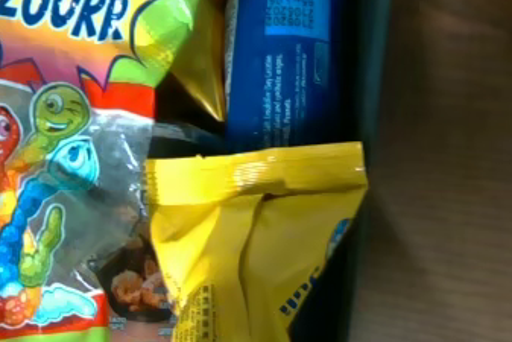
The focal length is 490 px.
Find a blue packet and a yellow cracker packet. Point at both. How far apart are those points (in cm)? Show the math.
Blue packet: pixel (283, 12), depth ≈ 16.2 cm
Yellow cracker packet: pixel (271, 190), depth ≈ 13.0 cm
Difference across the image ≈ 6.1 cm
Depth difference = 16.2 - 13.0 = 3.2 cm
Straight-line distance = sqrt(difference across the image^2 + depth difference^2) = sqrt(6.1^2 + 3.2^2) = 6.9 cm
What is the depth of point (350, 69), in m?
0.173
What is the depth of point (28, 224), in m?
0.134
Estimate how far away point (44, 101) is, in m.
0.139
